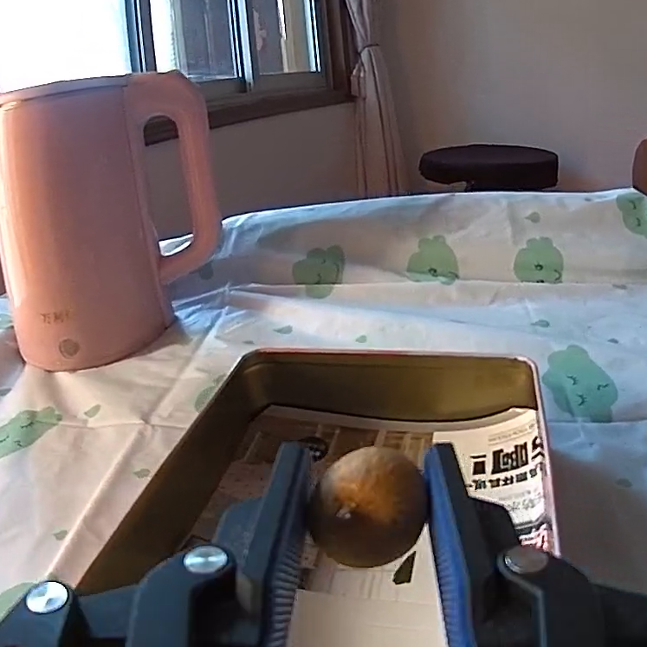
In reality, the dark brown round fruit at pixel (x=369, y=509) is 0.9 inches wide.
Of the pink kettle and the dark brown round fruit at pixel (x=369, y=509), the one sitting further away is the pink kettle.
